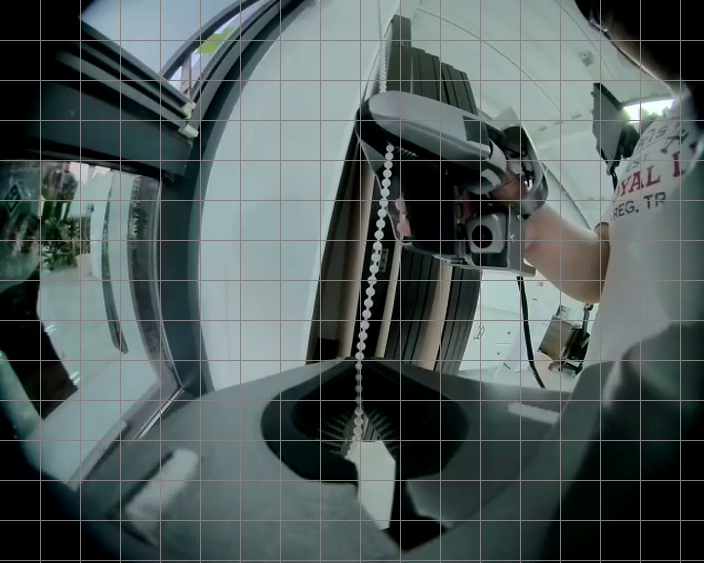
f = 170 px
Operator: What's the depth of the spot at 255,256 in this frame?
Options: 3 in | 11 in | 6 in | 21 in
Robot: 11 in
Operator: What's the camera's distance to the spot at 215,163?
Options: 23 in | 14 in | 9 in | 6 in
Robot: 9 in
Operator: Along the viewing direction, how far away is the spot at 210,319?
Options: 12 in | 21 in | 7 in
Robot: 12 in
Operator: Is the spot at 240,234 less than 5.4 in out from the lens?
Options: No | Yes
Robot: No
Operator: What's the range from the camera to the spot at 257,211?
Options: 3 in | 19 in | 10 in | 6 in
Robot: 10 in
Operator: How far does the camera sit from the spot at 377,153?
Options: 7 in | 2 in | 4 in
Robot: 4 in
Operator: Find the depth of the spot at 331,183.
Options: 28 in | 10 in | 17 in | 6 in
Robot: 10 in
